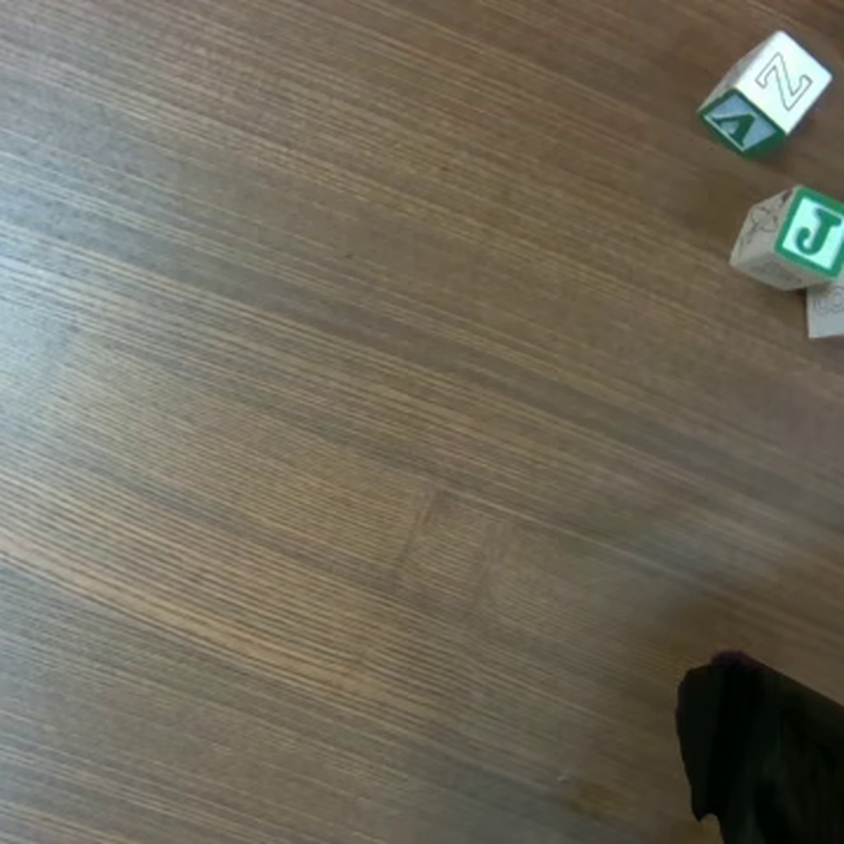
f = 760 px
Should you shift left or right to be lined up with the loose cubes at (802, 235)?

right

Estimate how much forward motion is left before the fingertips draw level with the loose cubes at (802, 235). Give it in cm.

23.8

